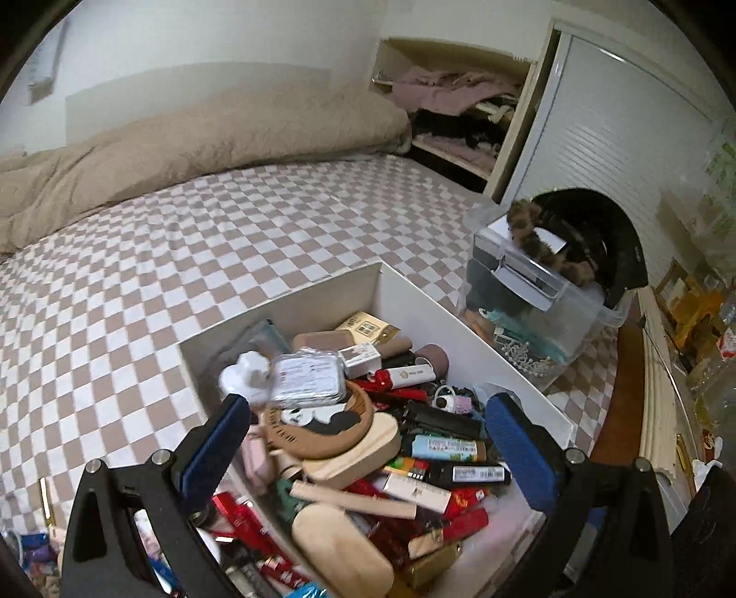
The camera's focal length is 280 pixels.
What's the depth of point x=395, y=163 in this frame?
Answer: approx. 100.8 centimetres
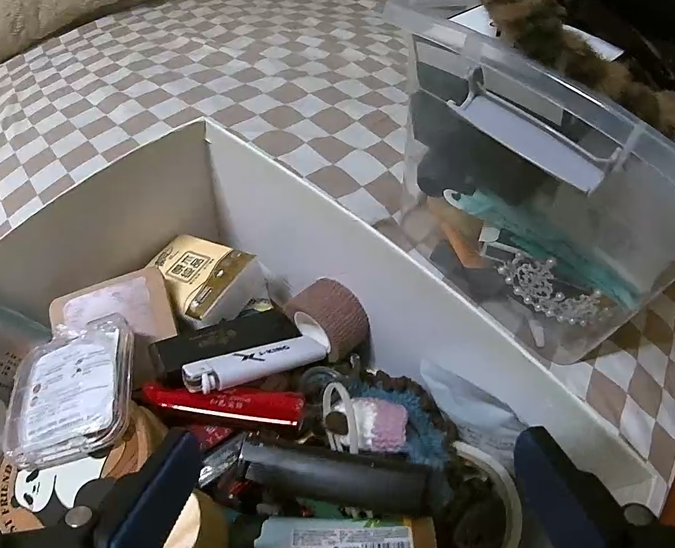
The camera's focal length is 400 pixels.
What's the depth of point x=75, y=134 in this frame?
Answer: approx. 36.8 centimetres
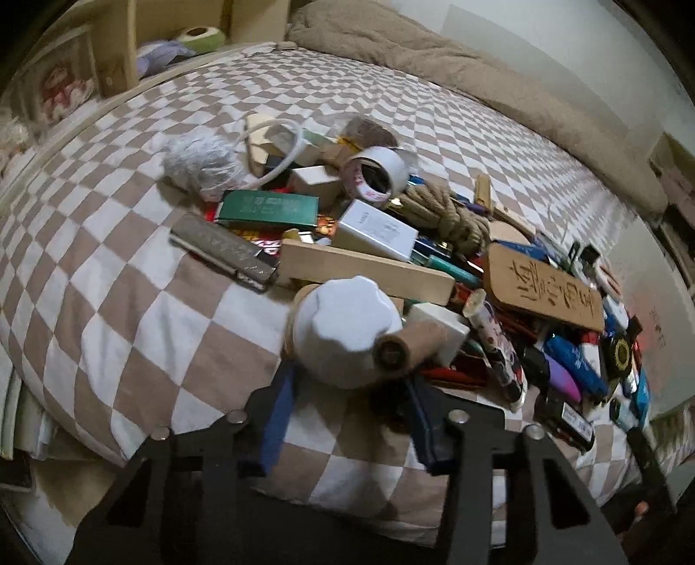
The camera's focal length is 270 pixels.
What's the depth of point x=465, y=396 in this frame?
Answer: approx. 13.9 centimetres
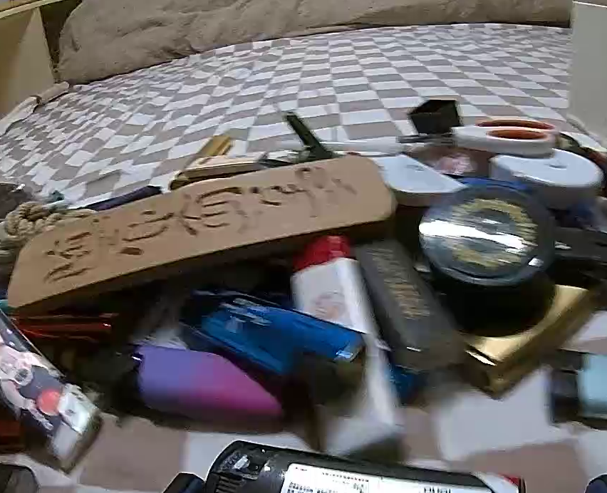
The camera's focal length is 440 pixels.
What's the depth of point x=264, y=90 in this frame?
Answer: approx. 51.6 centimetres
